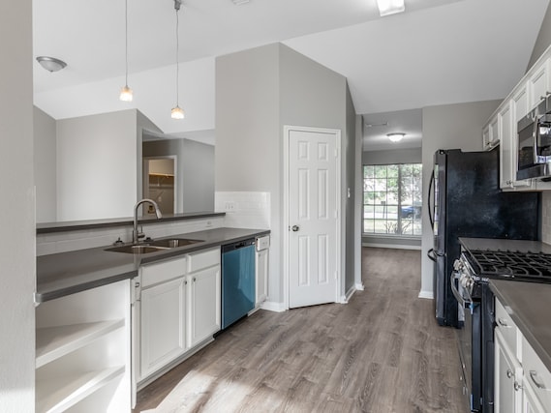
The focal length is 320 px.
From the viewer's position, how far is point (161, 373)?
2259 mm

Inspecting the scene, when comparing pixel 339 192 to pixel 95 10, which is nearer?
pixel 95 10

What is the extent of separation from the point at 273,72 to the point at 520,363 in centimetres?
331

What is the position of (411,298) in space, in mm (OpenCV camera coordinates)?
(1726, 1171, 4046)

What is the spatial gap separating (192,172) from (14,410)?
557 cm

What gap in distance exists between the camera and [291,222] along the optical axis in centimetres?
364

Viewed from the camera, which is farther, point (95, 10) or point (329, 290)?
point (329, 290)

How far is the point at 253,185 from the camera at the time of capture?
3711 millimetres

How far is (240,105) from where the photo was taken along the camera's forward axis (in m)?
3.75

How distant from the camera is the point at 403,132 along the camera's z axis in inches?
235

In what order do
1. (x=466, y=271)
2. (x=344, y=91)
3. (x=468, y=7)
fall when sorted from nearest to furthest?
(x=466, y=271), (x=468, y=7), (x=344, y=91)

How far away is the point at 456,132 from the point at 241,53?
2.78 metres

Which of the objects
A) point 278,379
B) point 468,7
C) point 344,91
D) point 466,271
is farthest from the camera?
point 344,91

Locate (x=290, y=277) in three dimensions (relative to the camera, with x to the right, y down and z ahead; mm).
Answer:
(167, 806, 3642)

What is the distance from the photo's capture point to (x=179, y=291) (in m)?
2.30

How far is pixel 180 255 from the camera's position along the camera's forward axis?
2.31 m

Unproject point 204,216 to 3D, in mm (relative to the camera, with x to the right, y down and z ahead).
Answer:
(-771, 107, 3507)

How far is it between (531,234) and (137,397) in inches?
133

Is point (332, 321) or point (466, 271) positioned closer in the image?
point (466, 271)

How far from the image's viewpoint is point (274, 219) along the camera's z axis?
362cm

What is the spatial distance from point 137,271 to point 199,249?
759 millimetres

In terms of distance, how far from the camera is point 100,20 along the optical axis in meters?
3.18

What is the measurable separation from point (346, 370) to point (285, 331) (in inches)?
32.5
